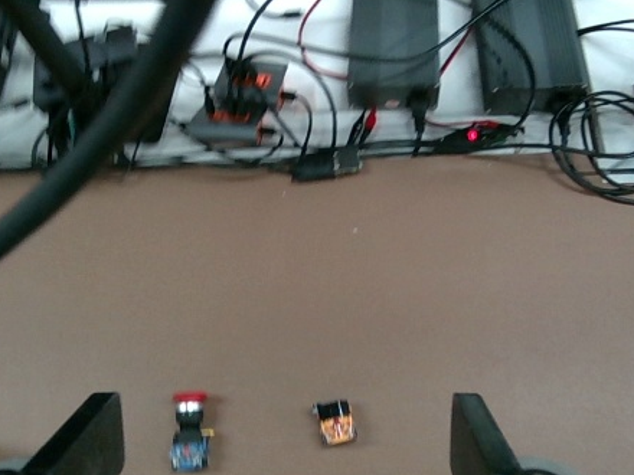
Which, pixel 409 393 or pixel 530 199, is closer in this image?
pixel 409 393

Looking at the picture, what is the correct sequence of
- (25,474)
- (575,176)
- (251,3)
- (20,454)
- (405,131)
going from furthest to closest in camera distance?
(251,3) → (405,131) → (575,176) → (20,454) → (25,474)

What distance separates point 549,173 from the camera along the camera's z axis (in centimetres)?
69.1

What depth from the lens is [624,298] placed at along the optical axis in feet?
2.05

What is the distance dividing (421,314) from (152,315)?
321 mm

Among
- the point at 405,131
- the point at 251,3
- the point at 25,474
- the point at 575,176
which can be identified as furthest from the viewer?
the point at 251,3

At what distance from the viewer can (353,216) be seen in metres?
0.70

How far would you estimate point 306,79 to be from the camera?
0.79 metres

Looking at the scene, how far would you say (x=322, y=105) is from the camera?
767 mm

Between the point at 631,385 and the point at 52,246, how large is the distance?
2.327 ft

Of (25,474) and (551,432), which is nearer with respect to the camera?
(25,474)

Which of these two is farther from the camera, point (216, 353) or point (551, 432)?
point (216, 353)

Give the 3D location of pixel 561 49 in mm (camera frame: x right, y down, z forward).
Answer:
(315, -243, 702)

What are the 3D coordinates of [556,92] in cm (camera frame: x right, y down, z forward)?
(30.3, -18.3, 68.8)

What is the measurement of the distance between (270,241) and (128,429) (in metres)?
0.27

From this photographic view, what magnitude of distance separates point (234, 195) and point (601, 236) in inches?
17.98

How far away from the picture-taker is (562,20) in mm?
718

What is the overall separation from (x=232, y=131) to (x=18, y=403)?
41.4 cm

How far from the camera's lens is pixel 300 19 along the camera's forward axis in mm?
836

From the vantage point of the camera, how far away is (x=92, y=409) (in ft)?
0.46

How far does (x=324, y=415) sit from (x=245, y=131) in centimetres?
37.3

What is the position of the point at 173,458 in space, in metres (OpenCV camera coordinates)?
(-0.148, 0.229, 0.587)

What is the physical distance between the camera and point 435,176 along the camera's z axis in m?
0.71
